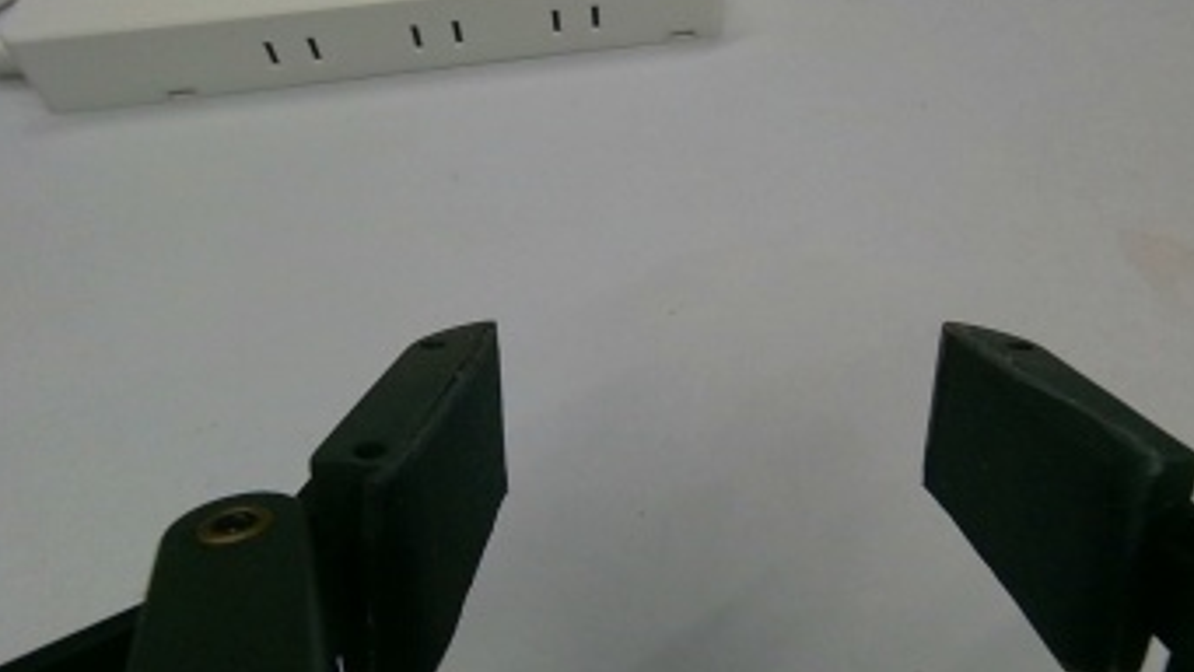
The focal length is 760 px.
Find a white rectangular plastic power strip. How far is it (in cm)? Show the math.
Location: (134, 26)
Opposite edges: (5, 29), (719, 29)
Size in pixels = 719 - 5 = 714 px
Physical size: about 21.1 cm
Depth = focal length * physical size / size in pixels = 760 * 21.1 / 714 = 22.5 cm
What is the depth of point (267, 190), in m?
0.211
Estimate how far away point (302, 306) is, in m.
0.187
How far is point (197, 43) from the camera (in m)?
0.224
